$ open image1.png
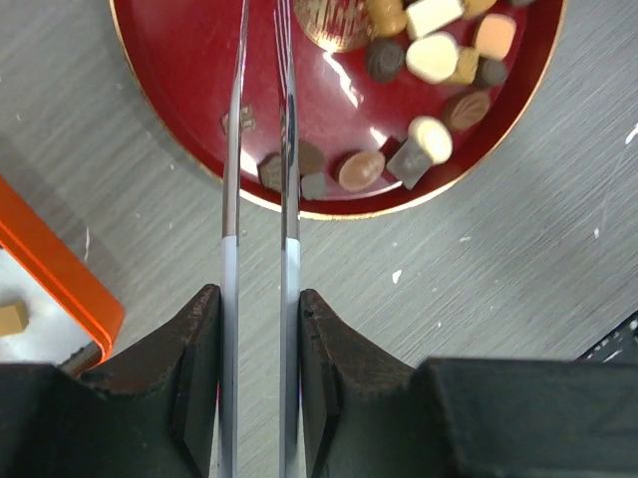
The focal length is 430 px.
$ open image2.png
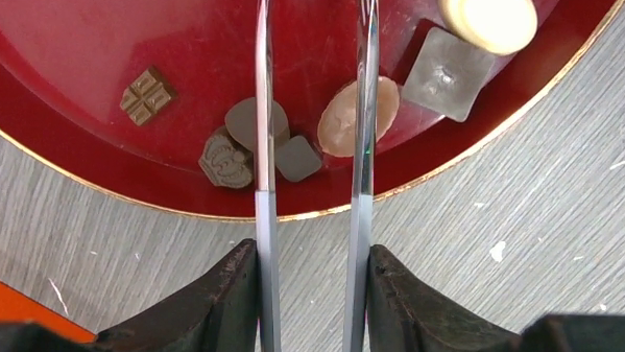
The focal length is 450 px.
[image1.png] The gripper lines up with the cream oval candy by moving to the right.
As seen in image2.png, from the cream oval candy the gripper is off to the left.
